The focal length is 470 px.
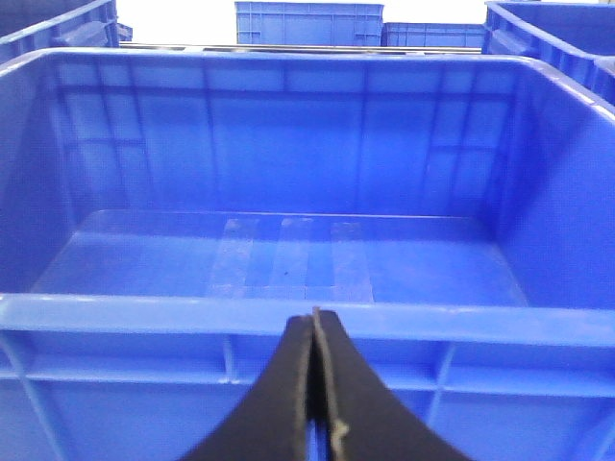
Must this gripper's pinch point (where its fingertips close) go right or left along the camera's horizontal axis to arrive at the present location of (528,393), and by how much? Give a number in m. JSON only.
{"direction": "right", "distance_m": 0.069}

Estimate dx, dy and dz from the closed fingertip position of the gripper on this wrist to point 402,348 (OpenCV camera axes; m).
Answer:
(0.027, 0.008, 0.031)

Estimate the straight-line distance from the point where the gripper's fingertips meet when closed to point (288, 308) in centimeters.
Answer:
3.0

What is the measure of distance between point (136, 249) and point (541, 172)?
345mm

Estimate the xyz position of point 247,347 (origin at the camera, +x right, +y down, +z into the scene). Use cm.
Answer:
(-1.8, 4.0, 15.0)

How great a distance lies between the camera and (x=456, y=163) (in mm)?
446

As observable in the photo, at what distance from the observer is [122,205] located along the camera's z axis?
1.573 ft

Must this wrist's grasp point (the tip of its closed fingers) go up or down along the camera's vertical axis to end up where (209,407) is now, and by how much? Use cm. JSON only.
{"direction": "down", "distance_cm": 3.4}

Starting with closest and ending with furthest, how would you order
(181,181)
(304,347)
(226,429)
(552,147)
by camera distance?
1. (226,429)
2. (304,347)
3. (552,147)
4. (181,181)

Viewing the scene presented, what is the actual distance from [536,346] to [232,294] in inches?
10.73

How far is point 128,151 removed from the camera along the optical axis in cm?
44.8

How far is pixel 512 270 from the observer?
1.329 ft

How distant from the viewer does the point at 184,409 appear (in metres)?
0.17

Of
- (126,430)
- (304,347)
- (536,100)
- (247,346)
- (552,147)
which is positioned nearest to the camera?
(304,347)

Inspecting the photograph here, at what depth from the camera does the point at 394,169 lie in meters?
0.45

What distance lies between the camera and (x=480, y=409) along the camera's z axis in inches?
6.57

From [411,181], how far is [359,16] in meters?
1.04

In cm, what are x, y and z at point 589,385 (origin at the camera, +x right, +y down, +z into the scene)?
(9.2, 5.3, 15.4)

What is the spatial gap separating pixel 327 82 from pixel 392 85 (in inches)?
2.21

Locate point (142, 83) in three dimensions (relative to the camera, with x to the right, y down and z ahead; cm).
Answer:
(-14.0, -11.8, 41.2)

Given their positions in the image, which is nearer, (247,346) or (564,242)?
(247,346)

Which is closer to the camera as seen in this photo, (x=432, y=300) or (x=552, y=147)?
(x=552, y=147)

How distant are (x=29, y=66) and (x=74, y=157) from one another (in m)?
0.09

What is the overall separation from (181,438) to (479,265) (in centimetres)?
31.4

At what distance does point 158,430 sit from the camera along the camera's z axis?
6.88 inches

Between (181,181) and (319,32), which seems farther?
(319,32)

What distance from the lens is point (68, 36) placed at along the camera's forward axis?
0.54 meters
